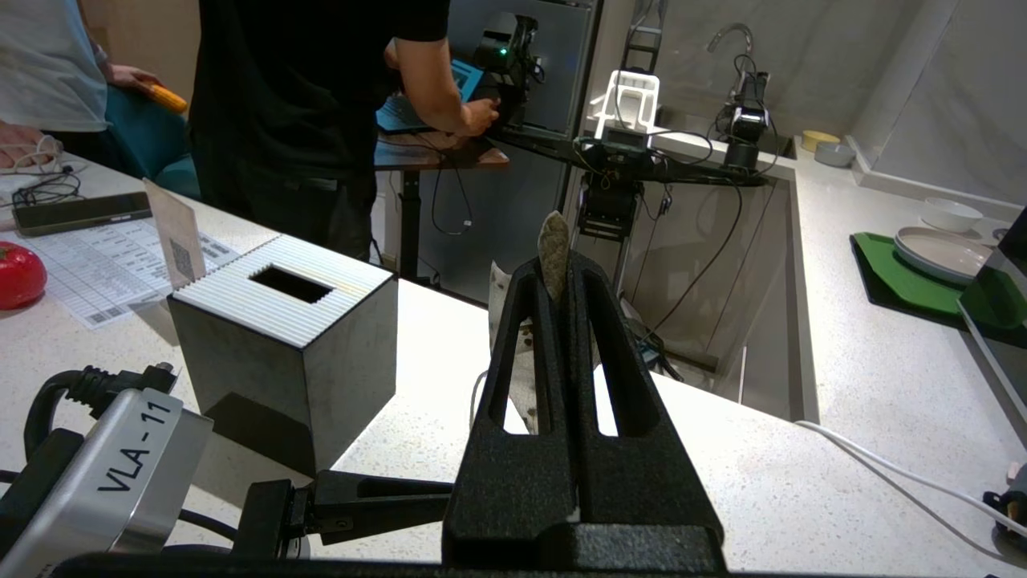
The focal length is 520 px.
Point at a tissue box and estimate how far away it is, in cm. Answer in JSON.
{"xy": [281, 353], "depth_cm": 39.3}
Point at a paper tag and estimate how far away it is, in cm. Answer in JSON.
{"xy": [553, 243], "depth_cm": 12.3}
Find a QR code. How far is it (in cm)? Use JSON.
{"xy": [181, 242], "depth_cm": 56.9}
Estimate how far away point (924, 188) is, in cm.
133.0
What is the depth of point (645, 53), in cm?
137.1
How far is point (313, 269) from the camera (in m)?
0.471
